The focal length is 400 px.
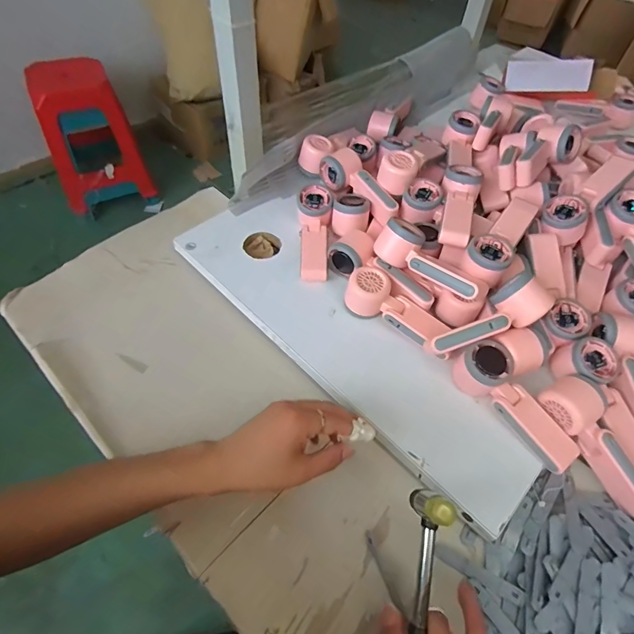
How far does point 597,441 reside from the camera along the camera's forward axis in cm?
46.2

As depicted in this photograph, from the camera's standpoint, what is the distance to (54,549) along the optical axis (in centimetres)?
36.4

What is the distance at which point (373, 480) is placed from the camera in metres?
0.480

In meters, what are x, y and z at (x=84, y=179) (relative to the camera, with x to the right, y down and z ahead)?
(-0.863, -0.512, 1.502)

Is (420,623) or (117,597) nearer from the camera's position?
(420,623)

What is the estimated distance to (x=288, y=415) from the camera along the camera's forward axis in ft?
1.263

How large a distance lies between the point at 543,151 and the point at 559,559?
0.569m

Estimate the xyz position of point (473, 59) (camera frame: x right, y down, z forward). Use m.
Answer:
(0.368, -0.607, 0.952)

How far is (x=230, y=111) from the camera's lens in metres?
0.601

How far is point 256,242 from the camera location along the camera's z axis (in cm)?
65.5

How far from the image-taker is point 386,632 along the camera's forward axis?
367mm

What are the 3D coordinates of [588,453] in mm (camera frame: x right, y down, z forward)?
(319, 160, 476)

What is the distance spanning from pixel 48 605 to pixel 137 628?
0.744 ft

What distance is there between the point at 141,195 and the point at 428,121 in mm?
1278

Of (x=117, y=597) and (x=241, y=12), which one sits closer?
(x=241, y=12)

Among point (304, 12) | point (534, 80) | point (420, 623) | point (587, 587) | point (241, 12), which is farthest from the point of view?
point (304, 12)

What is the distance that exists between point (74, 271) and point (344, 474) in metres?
0.522

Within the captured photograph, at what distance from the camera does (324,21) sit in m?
1.780

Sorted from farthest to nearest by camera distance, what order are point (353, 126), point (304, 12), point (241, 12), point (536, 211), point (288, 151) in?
point (304, 12) → point (353, 126) → point (288, 151) → point (536, 211) → point (241, 12)

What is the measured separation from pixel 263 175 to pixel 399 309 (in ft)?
1.103

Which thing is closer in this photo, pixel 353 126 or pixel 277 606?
pixel 277 606

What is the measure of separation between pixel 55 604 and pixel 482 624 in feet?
3.679

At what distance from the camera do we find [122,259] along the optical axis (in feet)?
2.219
